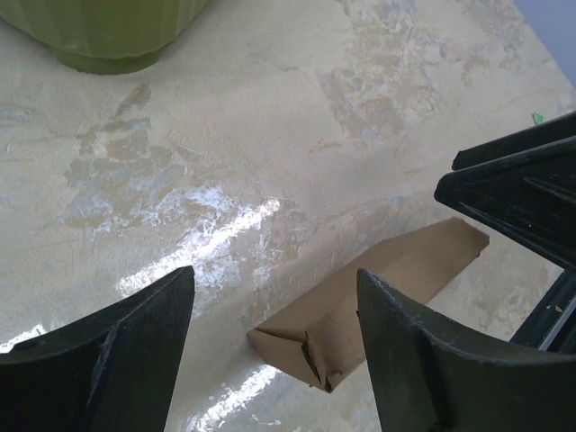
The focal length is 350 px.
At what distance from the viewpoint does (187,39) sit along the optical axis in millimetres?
281

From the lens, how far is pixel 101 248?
0.705 feet

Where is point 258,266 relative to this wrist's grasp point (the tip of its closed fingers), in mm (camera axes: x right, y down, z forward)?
(-17, 9, 100)

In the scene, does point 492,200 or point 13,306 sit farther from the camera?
point 13,306

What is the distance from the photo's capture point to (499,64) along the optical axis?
436mm

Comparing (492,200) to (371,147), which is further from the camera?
(371,147)

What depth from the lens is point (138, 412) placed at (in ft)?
0.31

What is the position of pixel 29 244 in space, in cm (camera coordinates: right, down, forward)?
(-15.4, 1.5, 20.2)

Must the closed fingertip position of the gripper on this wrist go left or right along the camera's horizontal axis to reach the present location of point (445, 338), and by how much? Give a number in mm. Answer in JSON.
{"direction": "right", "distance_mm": 42}

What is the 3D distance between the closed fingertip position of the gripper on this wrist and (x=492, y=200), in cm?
10.0

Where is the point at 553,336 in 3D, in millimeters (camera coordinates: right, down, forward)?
(254, 114, 338)

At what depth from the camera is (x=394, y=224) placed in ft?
0.99

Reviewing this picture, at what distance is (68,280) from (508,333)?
0.35m

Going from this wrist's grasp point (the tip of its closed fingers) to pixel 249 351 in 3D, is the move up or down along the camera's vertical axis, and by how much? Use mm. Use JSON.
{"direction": "down", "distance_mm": 62}

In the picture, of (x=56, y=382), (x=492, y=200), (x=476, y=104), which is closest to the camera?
(x=56, y=382)

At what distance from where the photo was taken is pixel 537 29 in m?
0.50

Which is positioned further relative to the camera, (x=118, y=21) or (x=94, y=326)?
(x=118, y=21)

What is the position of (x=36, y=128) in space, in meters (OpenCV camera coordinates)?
(-0.164, -0.058, 0.221)

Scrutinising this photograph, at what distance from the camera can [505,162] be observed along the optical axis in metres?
0.14

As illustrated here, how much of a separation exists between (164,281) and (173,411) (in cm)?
12.3

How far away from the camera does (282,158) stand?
0.921 feet

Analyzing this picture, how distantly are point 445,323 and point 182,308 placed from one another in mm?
91

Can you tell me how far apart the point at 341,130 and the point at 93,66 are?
0.20 meters

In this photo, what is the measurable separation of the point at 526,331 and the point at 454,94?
0.831 ft

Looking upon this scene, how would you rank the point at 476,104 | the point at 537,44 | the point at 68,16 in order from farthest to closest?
the point at 537,44 > the point at 476,104 > the point at 68,16

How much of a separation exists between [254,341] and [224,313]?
0.089ft

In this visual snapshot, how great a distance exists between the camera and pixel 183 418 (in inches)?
8.05
